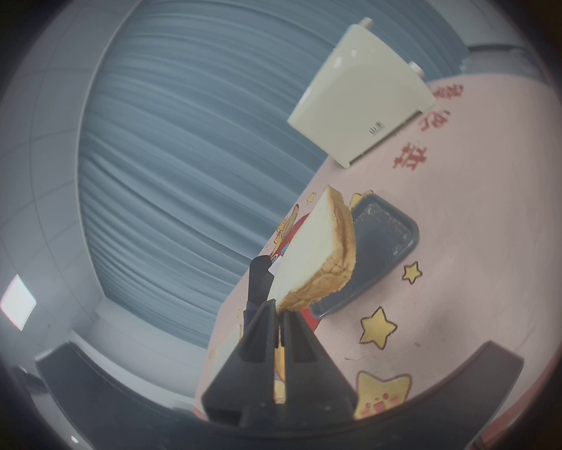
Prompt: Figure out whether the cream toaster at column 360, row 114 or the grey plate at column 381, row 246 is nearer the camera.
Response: grey plate

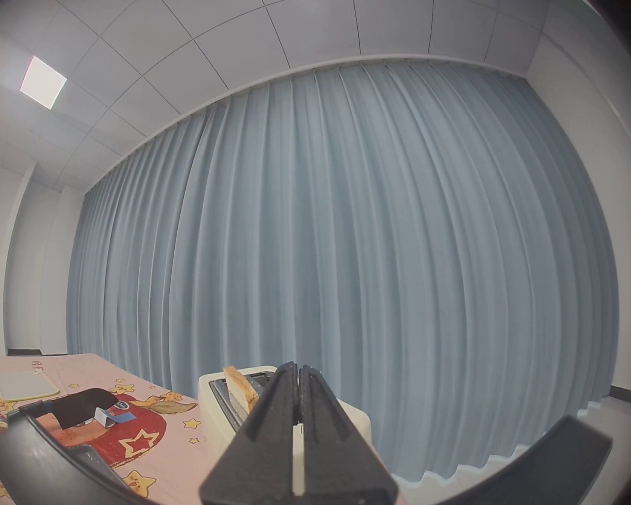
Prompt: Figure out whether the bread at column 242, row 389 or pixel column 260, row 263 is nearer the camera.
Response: bread at column 242, row 389

